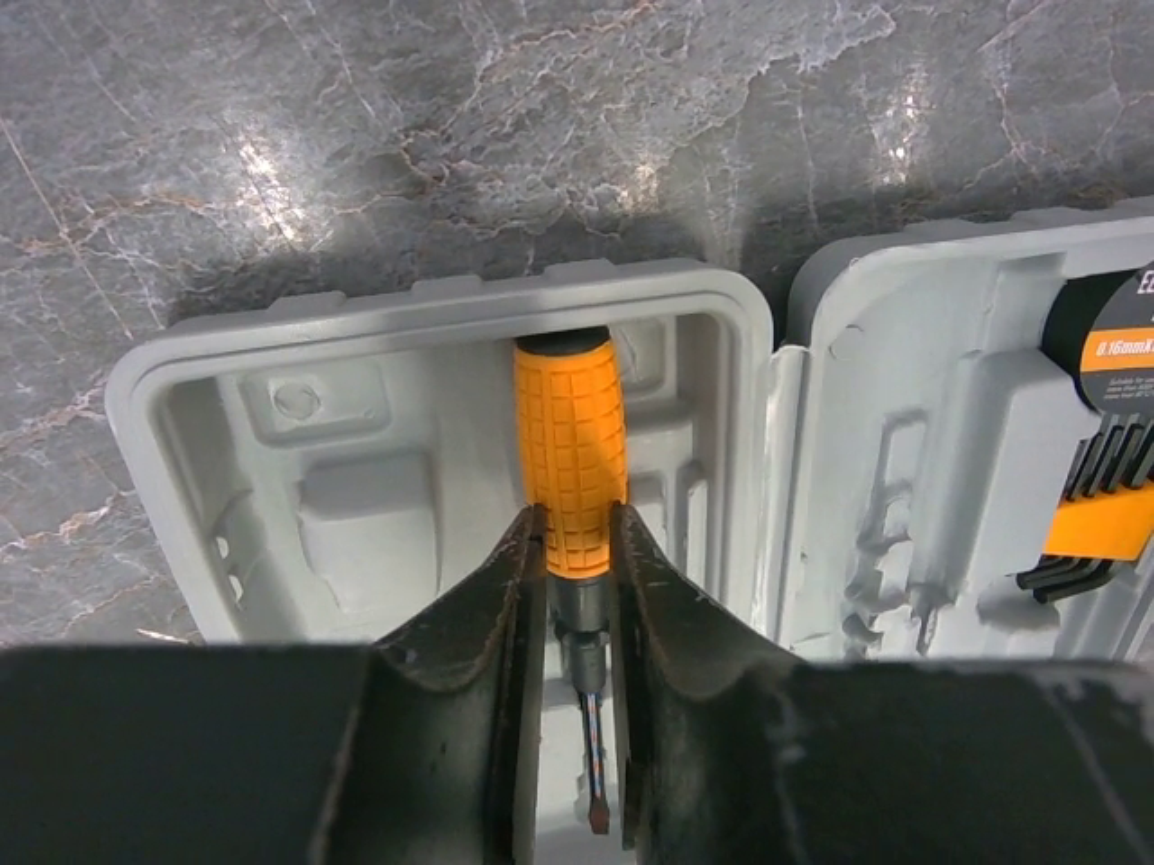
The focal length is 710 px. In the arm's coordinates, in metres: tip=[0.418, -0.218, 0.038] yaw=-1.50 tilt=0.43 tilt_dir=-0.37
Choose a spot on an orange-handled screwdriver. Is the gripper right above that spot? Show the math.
Orange-handled screwdriver: pixel (568, 453)
Spot straight below the gripper: (578, 527)
Offset right in the picture ≈ -0.002 m
Offset up in the picture ≈ 0.019 m
Picture right, in the arm's axes = (cos(yaw), sin(yaw)) = (cos(-1.50), sin(-1.50)) = (0.071, -0.997)
Picture up, in the arm's axes = (-sin(yaw), cos(yaw)) = (0.997, 0.071)
Move = offset right × picture right + offset up × picture up = -0.002 × (0.071, -0.997) + 0.019 × (0.997, 0.071) = (0.019, 0.003) m
Target = tip + move = (0.418, -0.218) + (0.019, 0.003) = (0.437, -0.215) m
Length of the move = √(0.019² + 0.003²) = 0.019 m
Lined up (within 0.02 m)? 0.019 < 0.02, so yes
